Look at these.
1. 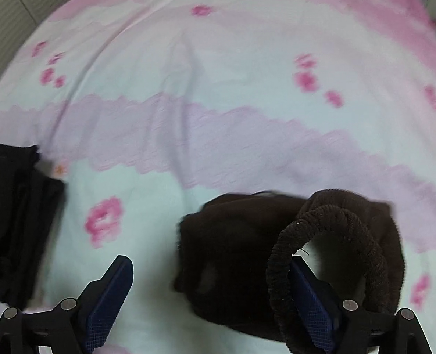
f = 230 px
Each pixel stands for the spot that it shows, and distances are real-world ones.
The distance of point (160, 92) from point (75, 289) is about 35.1 centimeters.
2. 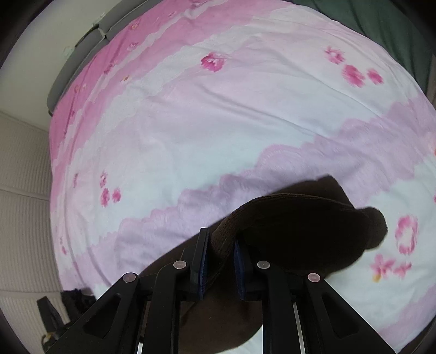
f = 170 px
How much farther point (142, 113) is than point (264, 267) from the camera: 27.5 centimeters.
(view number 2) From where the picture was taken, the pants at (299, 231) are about 15.7 centimeters away.
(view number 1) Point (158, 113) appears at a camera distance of 33.5 centimeters.
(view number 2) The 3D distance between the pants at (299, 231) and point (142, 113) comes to 39.5 centimeters.
